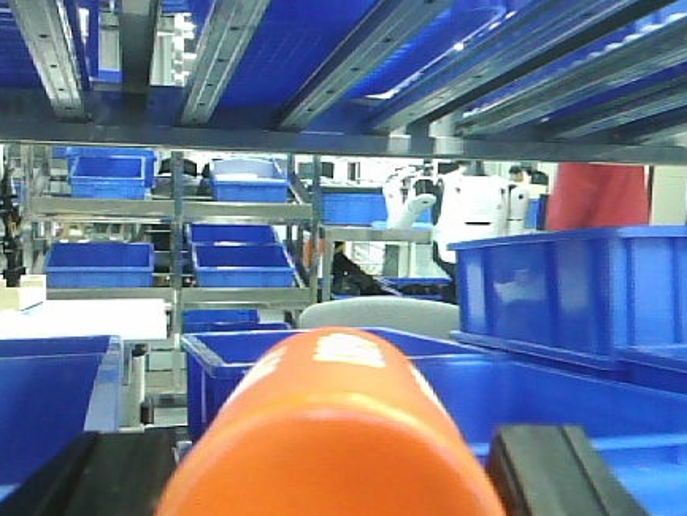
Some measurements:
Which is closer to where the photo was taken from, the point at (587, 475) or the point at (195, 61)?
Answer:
point at (587, 475)
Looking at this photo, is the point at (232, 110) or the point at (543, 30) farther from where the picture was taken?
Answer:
point at (232, 110)
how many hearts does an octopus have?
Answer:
Three
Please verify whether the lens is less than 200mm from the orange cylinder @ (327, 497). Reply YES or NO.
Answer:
YES.
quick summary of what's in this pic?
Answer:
A rounded orange object is up close at the bottom, with blue plastic bins, metal shelving and a white robot behind it in what looks like a workshop or storage area.
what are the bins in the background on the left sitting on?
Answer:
They're sitting on metal shelves.
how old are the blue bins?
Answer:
Can't tell the age of the blue bins from a photo.
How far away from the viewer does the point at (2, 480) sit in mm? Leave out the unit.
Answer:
738
